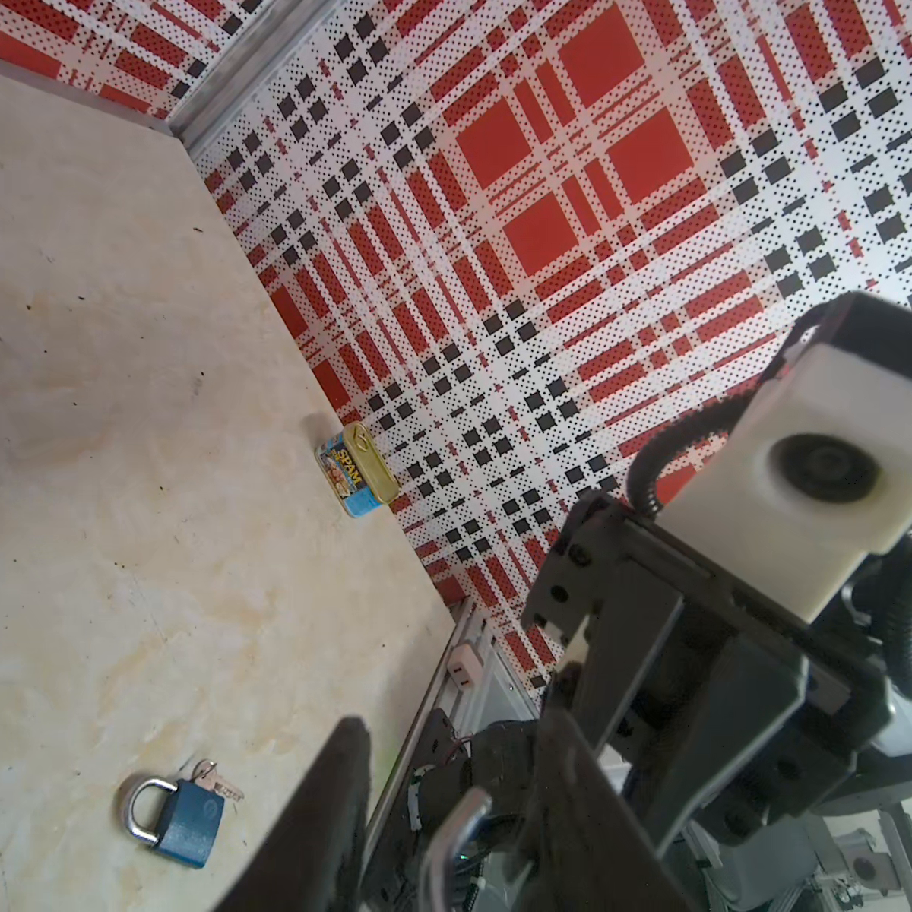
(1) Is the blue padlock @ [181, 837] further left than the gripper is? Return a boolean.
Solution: true
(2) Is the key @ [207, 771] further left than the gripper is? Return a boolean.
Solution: true
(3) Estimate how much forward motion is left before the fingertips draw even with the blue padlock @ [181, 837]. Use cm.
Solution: Roughly 12.2 centimetres ahead of the tips.
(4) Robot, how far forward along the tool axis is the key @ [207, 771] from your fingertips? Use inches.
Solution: Something like 6.4 inches.
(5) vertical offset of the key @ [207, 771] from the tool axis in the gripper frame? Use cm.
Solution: You'd move 25.2 centimetres down.
